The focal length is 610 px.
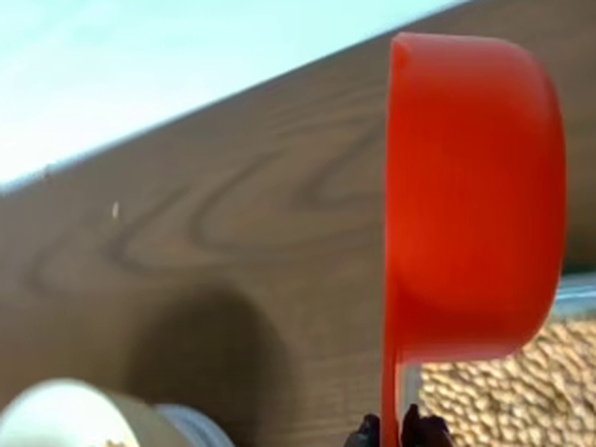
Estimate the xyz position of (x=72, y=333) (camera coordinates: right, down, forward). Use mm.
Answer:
(-191, 96, 550)

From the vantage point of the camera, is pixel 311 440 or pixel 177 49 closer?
pixel 311 440

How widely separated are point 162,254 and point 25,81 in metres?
0.16

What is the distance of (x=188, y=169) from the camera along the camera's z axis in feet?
1.70

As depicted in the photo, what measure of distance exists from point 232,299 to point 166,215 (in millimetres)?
105

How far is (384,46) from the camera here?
0.44m

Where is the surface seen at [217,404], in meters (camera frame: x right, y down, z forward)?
(-0.057, 0.131, 0.443)

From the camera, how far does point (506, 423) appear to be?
0.917 ft

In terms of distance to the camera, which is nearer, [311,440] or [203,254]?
[311,440]

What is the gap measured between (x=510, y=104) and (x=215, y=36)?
1.217 feet

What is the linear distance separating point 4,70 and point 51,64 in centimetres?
3.5

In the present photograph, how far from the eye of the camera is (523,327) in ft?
0.30

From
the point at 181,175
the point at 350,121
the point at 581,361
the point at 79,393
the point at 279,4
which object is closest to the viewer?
the point at 581,361

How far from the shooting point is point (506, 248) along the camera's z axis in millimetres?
87

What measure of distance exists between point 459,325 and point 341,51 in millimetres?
395

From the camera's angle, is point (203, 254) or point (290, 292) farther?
point (203, 254)

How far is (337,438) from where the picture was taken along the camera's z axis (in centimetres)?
38.2

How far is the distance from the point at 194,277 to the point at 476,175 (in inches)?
16.28

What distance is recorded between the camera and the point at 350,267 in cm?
40.9

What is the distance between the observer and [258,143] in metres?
0.48

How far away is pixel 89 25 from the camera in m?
0.42

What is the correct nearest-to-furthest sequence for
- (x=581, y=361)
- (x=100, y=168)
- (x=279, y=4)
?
(x=581, y=361) → (x=279, y=4) → (x=100, y=168)

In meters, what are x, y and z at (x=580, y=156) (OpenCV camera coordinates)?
(0.165, -0.039, 0.341)
